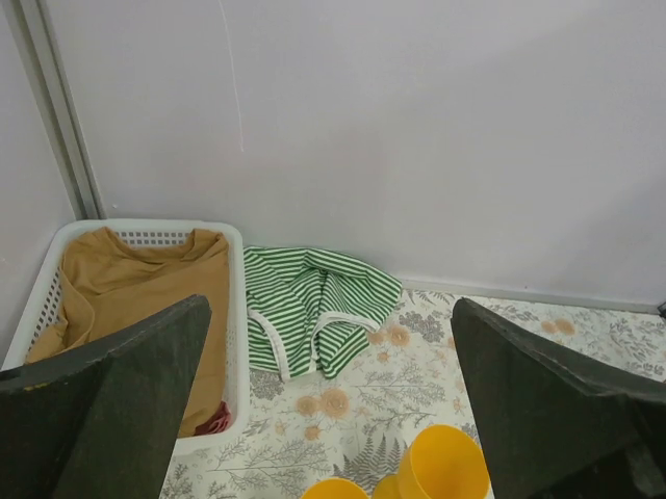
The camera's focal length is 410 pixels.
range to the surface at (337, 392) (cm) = 60.9
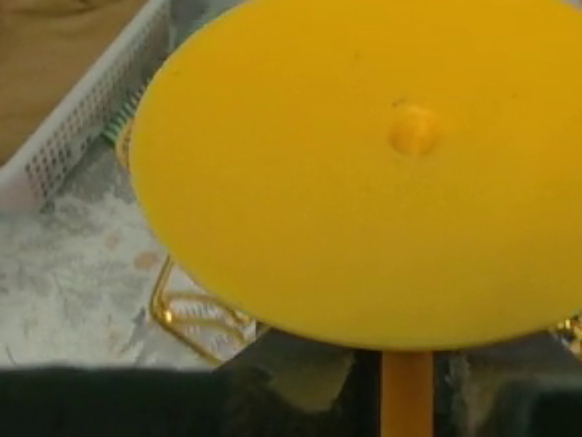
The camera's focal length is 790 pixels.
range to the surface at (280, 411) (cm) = 3.7
